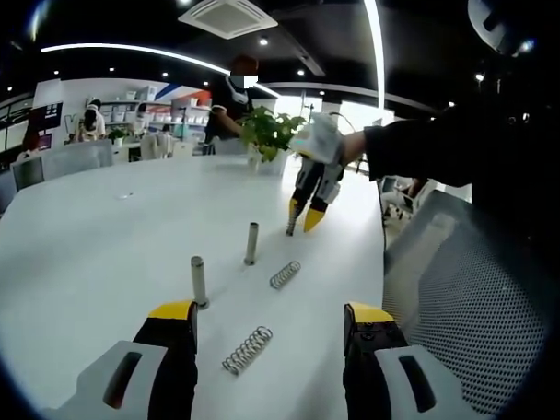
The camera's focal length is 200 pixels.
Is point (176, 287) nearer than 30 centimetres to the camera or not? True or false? True
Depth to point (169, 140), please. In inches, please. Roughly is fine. Maybe 92 inches.
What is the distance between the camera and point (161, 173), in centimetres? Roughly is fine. I'd say 67 centimetres.
